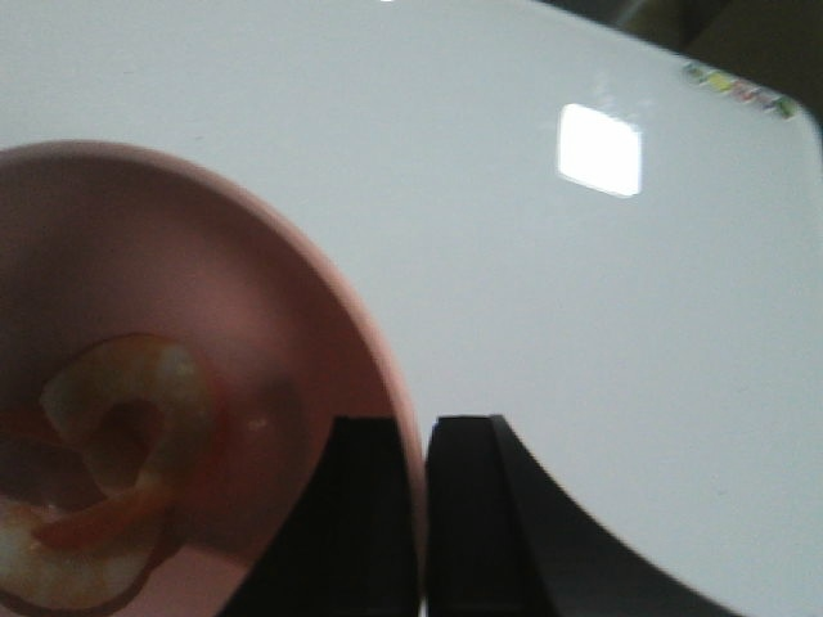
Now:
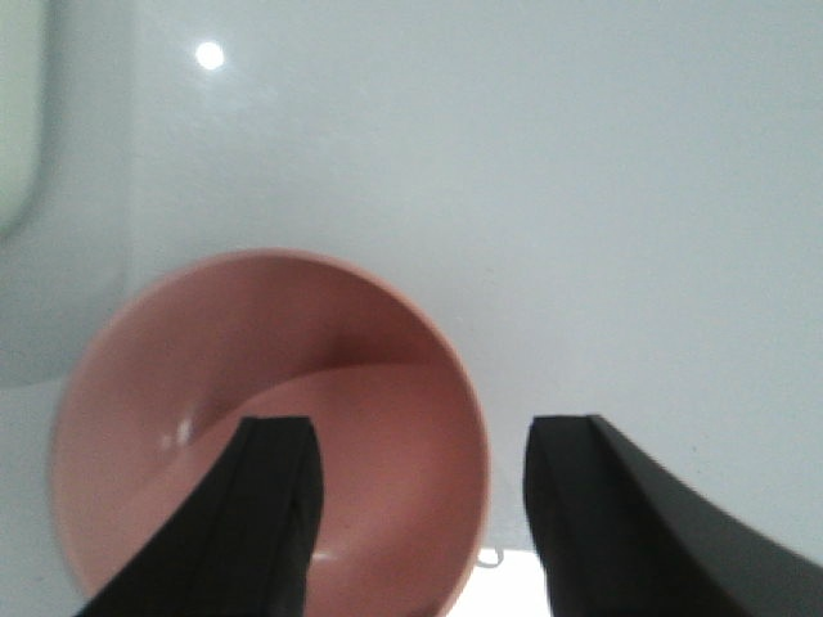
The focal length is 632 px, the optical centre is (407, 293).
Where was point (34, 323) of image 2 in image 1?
out of view
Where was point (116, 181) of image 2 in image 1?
out of view
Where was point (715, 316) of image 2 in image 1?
out of view
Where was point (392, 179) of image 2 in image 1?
out of view
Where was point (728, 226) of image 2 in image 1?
out of view
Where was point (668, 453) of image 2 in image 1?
out of view
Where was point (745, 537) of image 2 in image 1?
on the gripper
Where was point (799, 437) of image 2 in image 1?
out of view
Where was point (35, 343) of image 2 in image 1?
out of view
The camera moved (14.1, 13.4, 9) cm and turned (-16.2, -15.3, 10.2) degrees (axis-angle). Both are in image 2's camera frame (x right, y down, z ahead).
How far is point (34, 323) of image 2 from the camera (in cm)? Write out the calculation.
Match in image 1: out of view, so can't triangulate
Estimated depth ~ 26.3 cm
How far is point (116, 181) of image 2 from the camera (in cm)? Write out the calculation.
Match in image 1: out of view, so can't triangulate
Estimated depth ~ 27.3 cm
